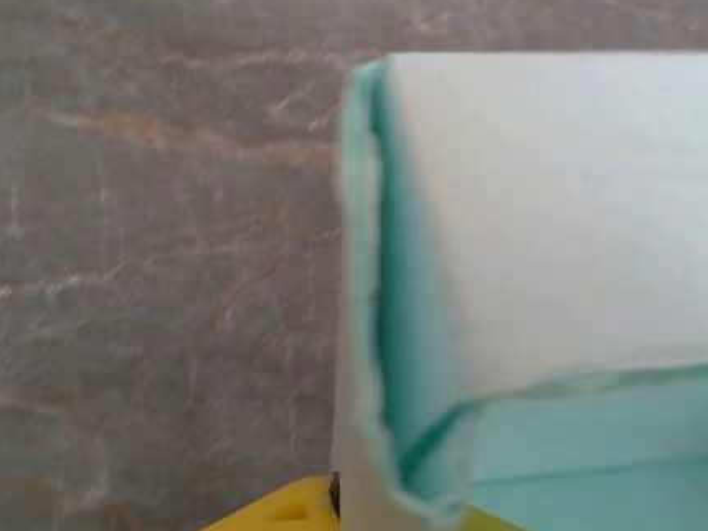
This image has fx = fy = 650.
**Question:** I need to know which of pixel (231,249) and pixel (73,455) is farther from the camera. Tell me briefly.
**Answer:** It's pixel (231,249).

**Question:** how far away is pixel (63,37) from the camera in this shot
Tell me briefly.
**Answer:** That's 193 mm.

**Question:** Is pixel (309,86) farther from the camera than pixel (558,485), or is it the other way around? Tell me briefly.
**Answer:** Pixel (309,86), I'd say.

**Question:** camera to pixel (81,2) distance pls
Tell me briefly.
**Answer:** It's roughly 201 mm from the lens.

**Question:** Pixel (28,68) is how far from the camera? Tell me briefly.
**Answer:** Roughly 185 mm from the viewpoint.

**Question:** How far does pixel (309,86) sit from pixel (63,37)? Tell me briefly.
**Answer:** The distance is about 77 mm.

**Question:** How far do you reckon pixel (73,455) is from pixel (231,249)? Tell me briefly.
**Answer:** Somewhere around 68 mm.

